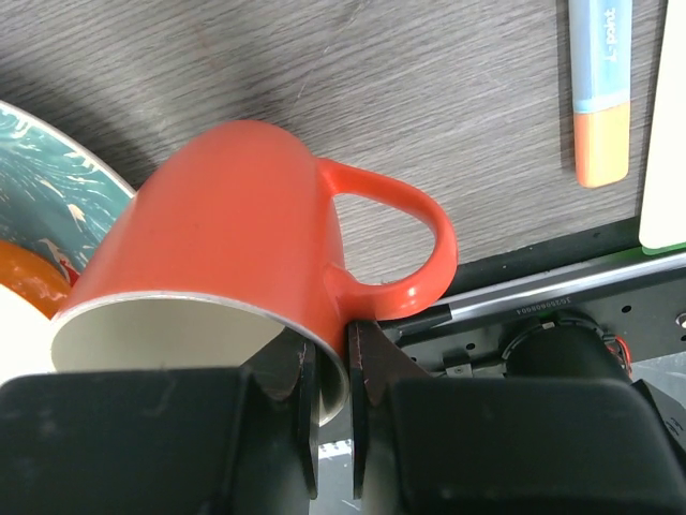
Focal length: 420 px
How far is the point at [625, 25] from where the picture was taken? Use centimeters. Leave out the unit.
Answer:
17.3
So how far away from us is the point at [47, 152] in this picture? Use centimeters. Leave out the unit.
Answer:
19.0
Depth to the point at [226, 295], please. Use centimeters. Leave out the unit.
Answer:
9.0
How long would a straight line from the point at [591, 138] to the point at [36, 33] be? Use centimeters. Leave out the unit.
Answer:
25.5
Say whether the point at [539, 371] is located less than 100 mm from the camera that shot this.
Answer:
no
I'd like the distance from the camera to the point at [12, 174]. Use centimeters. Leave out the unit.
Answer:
20.4
